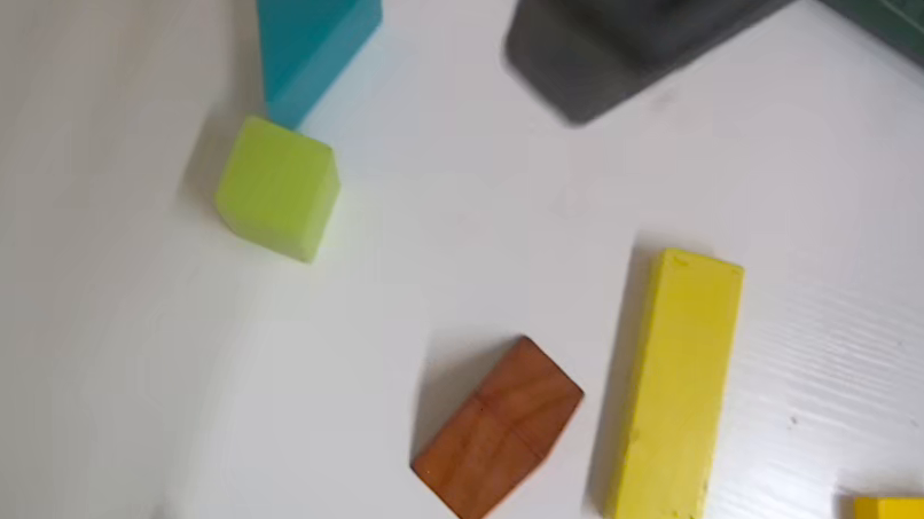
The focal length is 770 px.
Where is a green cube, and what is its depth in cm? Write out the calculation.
Location: (276, 188)
Edge pixels: (258, 243), (300, 134)
Apparent span = sqrt((300 - 258)^2 + (243 - 134)^2) = 117 px
True span: about 3.5 cm
Depth = focal length * true span / apparent span = 770 * 3.5 / 117 = 23.0 cm
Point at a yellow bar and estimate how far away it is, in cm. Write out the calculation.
Location: (689, 322)
Edge pixels: (633, 386), (721, 403)
Apparent span = sqrt((721 - 633)^2 + (403 - 386)^2) = 90 px
True span: about 3.0 cm
Depth = focal length * true span / apparent span = 770 * 3.0 / 90 = 25.7 cm
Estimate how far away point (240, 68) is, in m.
0.27
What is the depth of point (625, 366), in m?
0.27
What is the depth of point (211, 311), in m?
0.26
